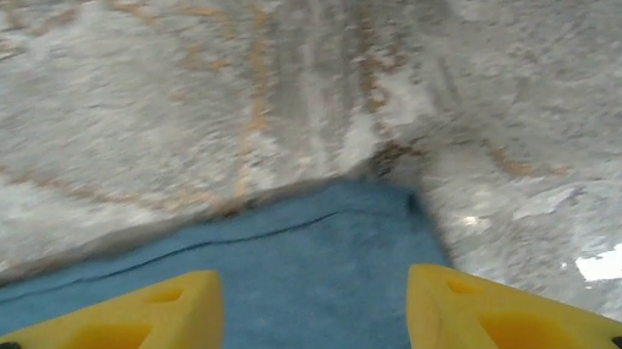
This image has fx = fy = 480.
Q1. Would the cloth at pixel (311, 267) remain out ahead of the end effector after it moves 5 centimetres forward? Reply YES or NO.
A1. NO

Q2. Verify: TCP axis passes within 0.91 centimetres of the cloth. Reply YES or NO.
A2. NO

